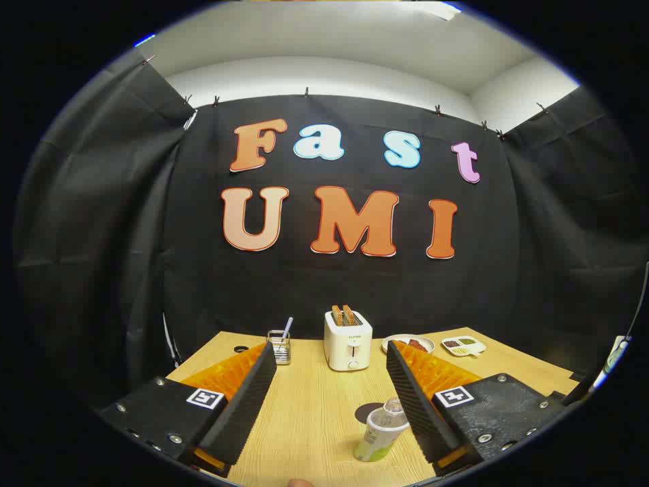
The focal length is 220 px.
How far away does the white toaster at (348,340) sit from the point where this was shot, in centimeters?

52.2 centimeters.

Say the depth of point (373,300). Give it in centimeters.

87.5 centimeters.

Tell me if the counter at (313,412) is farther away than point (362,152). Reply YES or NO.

NO.

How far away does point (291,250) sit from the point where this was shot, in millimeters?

885 millimeters.

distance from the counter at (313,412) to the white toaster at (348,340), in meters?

0.240 meters.

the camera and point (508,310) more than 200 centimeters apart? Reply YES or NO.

NO.

